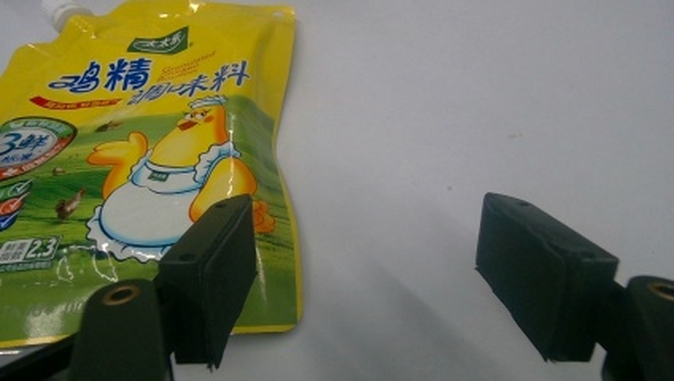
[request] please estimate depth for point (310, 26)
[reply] Close to 22.4cm.
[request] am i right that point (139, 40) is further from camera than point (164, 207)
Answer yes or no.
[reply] Yes.
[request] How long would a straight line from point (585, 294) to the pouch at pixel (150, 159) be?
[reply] Just about 13.9cm.
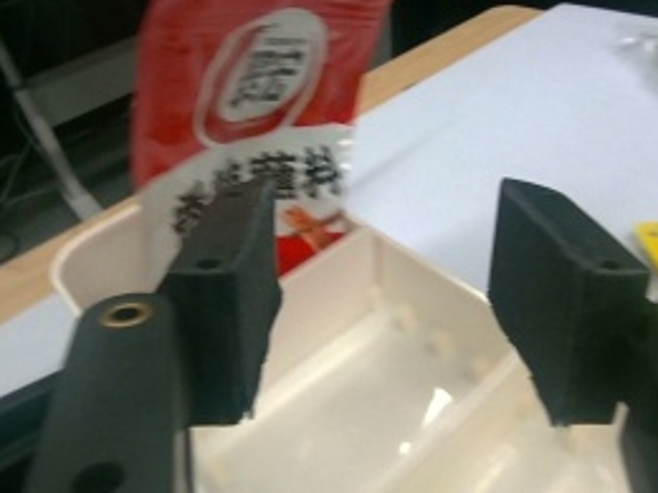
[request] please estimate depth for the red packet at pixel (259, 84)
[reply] Close to 23.7cm.
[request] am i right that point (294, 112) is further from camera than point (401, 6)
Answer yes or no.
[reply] No.
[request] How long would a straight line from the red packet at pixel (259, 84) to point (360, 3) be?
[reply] Just about 6.2cm.
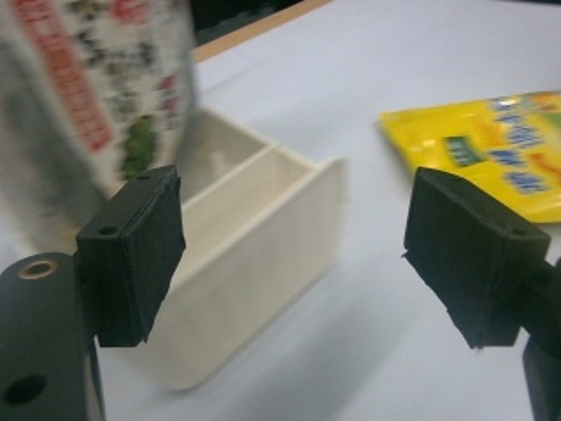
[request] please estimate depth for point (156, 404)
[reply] Close to 18.7cm.
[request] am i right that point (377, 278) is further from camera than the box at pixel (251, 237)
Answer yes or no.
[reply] Yes.
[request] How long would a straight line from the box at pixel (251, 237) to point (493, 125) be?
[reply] Just about 24.2cm.
